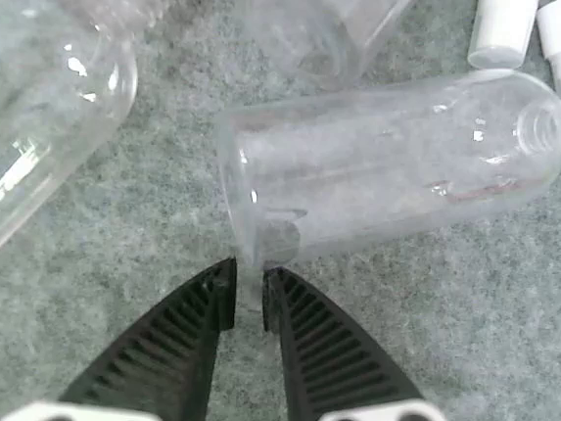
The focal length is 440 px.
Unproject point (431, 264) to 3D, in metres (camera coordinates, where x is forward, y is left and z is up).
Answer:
(0.148, -0.051, -0.018)

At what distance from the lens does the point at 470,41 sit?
0.502 feet

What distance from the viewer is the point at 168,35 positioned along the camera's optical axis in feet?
0.44

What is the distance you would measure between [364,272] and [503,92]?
7.8 cm

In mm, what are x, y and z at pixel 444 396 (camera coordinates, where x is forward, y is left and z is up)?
(148, -54, -62)

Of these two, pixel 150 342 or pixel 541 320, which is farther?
pixel 541 320

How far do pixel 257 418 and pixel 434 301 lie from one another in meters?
0.07

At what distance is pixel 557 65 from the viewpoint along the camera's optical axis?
0.16 meters

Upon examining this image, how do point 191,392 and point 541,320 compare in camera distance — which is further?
point 541,320

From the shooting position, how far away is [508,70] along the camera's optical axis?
154 millimetres

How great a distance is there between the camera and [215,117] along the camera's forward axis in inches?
5.40

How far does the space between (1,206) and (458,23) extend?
0.15 m

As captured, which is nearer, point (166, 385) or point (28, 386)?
point (166, 385)

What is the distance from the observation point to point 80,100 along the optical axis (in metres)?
0.13

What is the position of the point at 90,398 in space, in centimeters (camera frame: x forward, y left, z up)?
(8.2, 3.5, -3.5)

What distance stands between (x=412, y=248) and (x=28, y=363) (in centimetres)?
12.0

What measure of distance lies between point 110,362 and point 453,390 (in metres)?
0.11

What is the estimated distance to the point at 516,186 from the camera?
152 mm

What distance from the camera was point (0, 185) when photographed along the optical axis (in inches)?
4.78

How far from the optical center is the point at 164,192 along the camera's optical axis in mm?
133

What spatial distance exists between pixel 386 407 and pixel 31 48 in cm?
12.8
